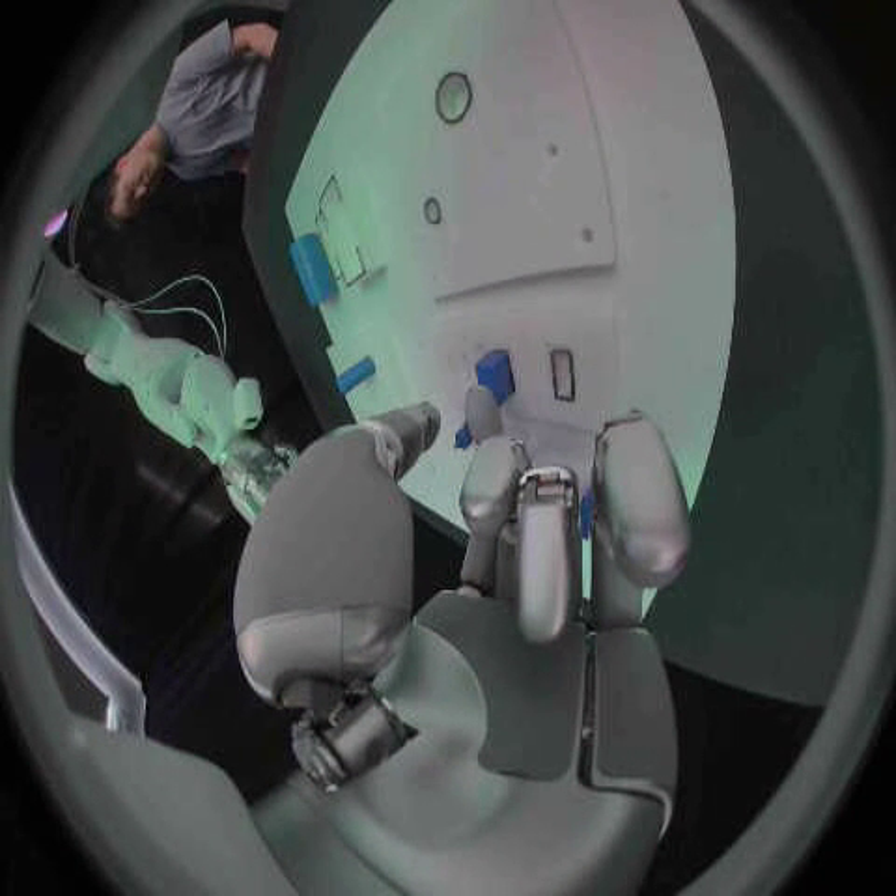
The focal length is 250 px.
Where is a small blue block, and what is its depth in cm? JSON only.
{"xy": [493, 374], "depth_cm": 13.2}
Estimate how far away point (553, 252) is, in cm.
9.3
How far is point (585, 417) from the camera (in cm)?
12.6
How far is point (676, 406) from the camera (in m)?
0.09
